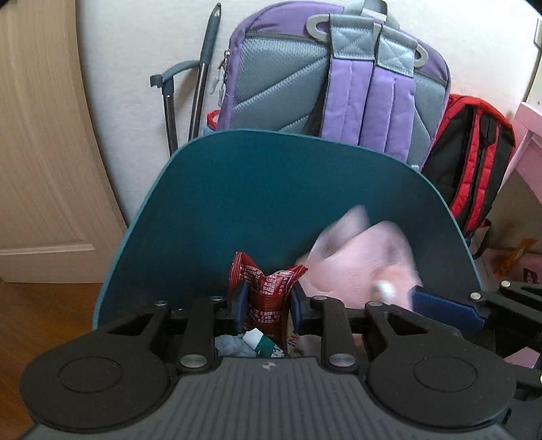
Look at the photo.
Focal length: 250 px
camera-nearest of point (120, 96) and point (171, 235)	Point (171, 235)
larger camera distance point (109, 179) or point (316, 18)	Point (109, 179)
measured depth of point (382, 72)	225 mm
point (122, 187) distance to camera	611 mm
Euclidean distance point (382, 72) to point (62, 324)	1085 mm
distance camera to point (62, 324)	630 mm
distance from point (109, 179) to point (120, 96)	251 mm
